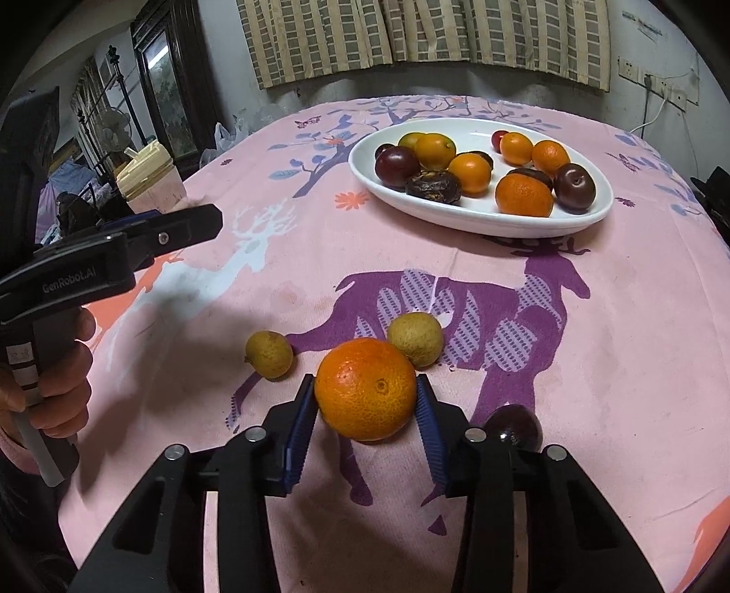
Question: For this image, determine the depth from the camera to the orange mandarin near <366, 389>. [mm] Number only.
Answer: 101

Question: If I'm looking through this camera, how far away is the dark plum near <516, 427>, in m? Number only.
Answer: 0.087

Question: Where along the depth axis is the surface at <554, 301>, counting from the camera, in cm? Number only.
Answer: 14.1

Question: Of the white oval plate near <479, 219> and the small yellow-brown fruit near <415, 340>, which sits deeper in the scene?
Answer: white oval plate

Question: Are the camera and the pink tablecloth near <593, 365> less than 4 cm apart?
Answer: no

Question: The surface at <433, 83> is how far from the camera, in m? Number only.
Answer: 0.782

